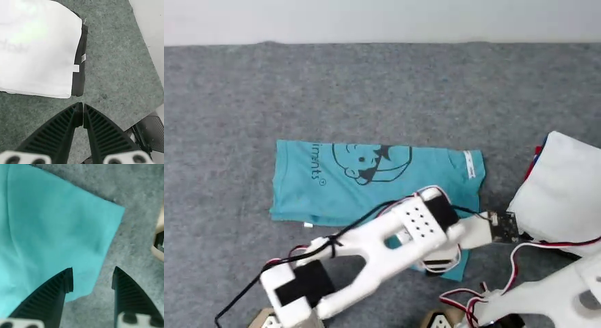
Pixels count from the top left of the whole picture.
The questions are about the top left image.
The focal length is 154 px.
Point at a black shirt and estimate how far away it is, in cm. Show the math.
Pixel: (79, 73)
Opposite edges: (77, 96), (82, 24)
Span in the image = sqrt((82 - 77)**2 + (96 - 24)**2) = 72 px
True span ~ 14.2 cm
Distance from the camera = focal length * true span / span in the image = 154 * 14.2 / 72 = 30.4 cm
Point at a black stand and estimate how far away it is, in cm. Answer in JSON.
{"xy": [155, 136], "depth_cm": 86.1}
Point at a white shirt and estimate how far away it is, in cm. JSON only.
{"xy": [31, 47], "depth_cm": 25.9}
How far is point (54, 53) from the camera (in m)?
0.269
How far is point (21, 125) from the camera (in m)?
0.293
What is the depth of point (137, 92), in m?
0.425
